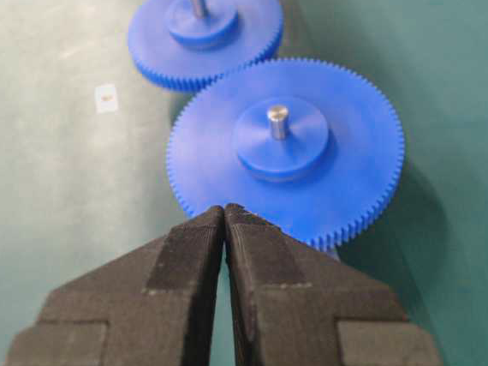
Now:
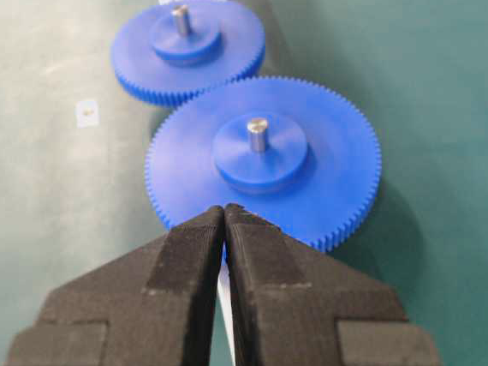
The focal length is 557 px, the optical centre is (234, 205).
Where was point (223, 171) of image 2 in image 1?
[244, 159]
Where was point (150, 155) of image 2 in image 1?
[170, 143]
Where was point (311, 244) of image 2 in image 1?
[333, 234]
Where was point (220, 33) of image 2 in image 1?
[237, 15]
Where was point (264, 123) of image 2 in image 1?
[285, 110]
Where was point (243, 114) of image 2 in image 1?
[263, 100]
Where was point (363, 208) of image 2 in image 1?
[386, 195]
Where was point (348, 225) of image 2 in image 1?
[371, 213]
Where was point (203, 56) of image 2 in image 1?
[220, 38]
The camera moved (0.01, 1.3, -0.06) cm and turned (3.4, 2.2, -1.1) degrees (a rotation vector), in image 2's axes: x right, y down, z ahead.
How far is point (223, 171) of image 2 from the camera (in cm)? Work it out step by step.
Match in image 1: (244, 159)
Lens distortion: small
Corrected for the turn = (244, 159) rotated by (-3.4, -2.2, 1.1) degrees = (223, 192)
Shift in y = 192 - 171 = 21 px
Pixels from centre = 192 - 205 = -13 px
Depth = (focal length · move down - pixels from centre · move ahead) / shift = (557 · 1.3 - (-13) · (-0.06)) / 21 = (724.1 - 0.78) / 21 = 723.32 / 21 = 34.4 cm
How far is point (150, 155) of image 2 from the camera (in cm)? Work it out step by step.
Match in image 1: (170, 143)
Lens distortion: small
Corrected for the turn = (170, 143) rotated by (-3.4, -2.2, 1.1) degrees = (149, 175)
Shift in y = 175 - 155 = 20 px
Pixels from centre = 175 - 205 = -30 px
Depth = (focal length · move down - pixels from centre · move ahead) / shift = (557 · 1.3 - (-30) · (-0.06)) / 20 = (724.1 - 1.8) / 20 = 722.3 / 20 = 36.1 cm
